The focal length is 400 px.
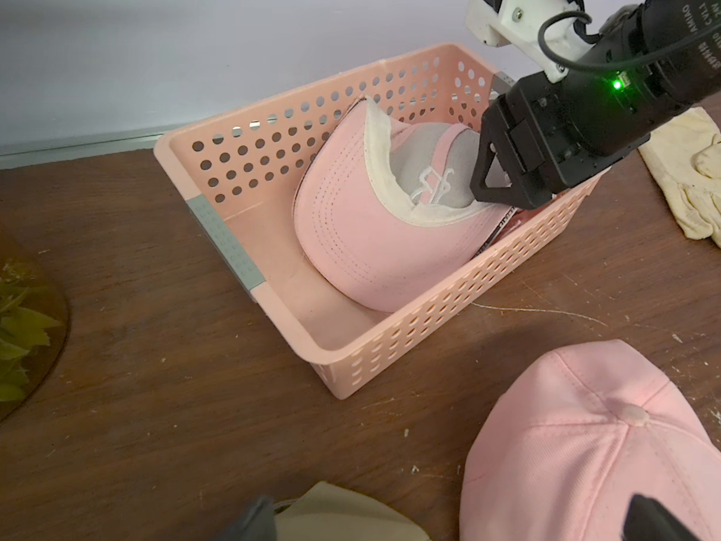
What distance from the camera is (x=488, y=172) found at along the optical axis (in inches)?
12.06

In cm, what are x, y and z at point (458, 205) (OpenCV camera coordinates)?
(8.8, -5.3, 34.3)

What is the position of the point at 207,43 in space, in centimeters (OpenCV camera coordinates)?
(-13.4, -19.6, 41.4)

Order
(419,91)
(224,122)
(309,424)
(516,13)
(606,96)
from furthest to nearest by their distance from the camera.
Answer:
(419,91)
(224,122)
(309,424)
(516,13)
(606,96)

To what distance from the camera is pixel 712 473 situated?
0.156 meters

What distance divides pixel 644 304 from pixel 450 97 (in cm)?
28.5

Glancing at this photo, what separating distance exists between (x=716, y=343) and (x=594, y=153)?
0.765 ft

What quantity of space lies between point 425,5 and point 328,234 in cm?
26.8

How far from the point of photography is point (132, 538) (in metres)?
0.254

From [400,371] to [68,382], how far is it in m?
0.218

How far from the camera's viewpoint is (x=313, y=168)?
344 millimetres

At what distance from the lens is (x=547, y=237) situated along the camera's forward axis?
34.7 centimetres

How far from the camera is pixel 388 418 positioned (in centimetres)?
28.1

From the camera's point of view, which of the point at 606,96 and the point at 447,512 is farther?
the point at 447,512

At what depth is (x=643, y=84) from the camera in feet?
0.570

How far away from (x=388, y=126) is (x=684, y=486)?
12.79 inches

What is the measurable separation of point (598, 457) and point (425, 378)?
0.146 m

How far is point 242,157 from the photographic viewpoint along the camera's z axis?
358mm

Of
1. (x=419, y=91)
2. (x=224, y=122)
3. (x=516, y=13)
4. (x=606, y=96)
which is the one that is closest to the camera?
(x=606, y=96)

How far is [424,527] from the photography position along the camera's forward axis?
24.3 centimetres

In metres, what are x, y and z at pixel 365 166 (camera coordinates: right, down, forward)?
(0.008, -0.082, 0.350)

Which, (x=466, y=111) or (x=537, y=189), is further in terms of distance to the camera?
(x=466, y=111)

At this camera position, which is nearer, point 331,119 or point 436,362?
point 436,362
